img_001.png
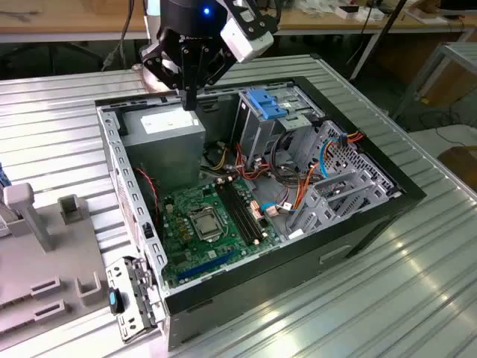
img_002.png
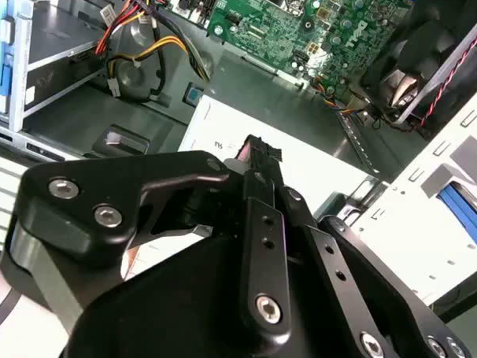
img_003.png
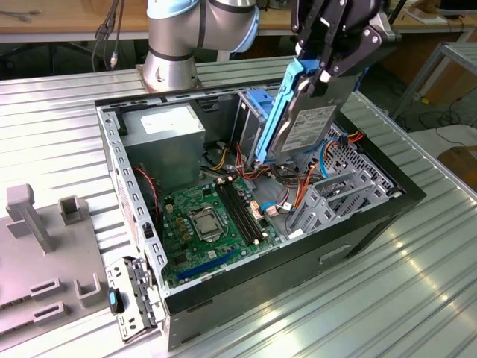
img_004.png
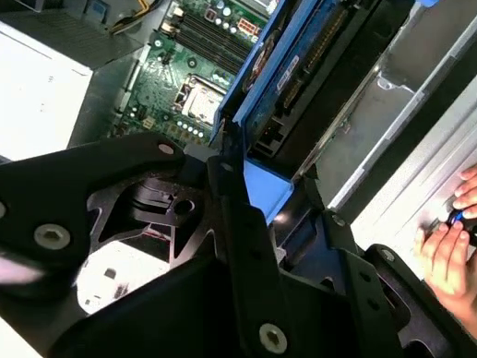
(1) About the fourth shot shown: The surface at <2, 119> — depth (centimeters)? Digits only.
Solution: 32
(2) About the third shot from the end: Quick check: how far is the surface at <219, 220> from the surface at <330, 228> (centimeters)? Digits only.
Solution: 4
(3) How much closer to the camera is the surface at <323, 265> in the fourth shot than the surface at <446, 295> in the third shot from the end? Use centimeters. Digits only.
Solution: 157
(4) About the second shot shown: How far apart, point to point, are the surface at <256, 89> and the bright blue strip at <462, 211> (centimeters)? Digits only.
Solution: 26
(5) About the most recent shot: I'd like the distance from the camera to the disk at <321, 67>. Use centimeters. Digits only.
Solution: 13
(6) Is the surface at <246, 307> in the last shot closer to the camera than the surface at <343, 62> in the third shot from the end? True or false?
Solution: true
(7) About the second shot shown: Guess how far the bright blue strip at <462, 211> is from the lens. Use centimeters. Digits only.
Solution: 32
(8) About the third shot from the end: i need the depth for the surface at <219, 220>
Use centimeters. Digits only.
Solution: 11
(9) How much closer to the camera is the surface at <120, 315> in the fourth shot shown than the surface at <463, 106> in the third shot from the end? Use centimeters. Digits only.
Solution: 11
